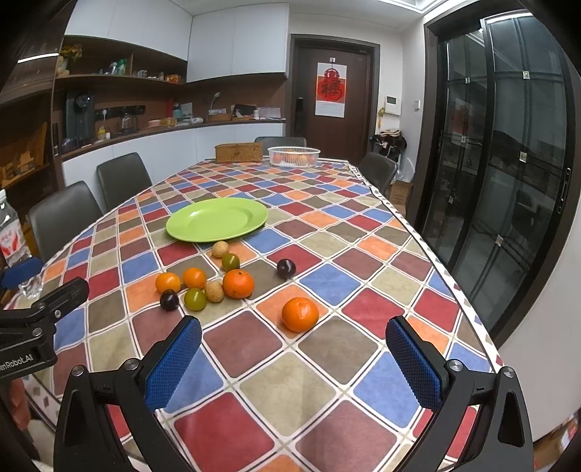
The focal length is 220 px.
Pick the nearer of the woven box located at column 247, row 151 and the larger orange located at column 299, row 312. Format: JSON

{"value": "larger orange"}

The larger orange located at column 299, row 312: how wide? Measure in centimeters. Format: JSON

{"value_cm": 3.8}

closer one? the green plate / the tan fruit located at column 214, row 292
Format: JSON

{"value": "tan fruit"}

